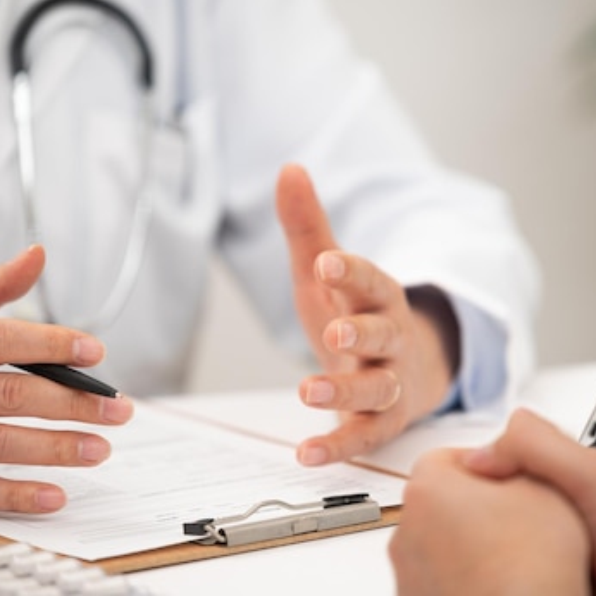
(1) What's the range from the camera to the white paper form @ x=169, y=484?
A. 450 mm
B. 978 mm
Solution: B.
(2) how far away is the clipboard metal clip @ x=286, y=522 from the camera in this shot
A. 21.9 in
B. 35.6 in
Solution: B.
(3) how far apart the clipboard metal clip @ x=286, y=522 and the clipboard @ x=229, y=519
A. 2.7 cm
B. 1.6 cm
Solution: A.
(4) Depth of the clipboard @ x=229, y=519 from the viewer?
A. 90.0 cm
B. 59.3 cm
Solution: A.
